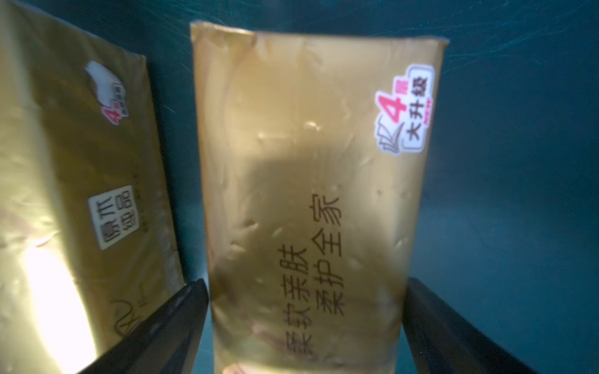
What's the z-distance of pixel (93, 258) from the camera in cm?
around 9.2 cm

What's the z-distance of pixel (65, 314) from the camera in cm?
around 8.9 cm

What's the z-distance of pixel (289, 338) from the camera in cm?
around 8.2 cm

What's the z-distance of pixel (221, 92) from the camera in cm?
around 6.9 cm

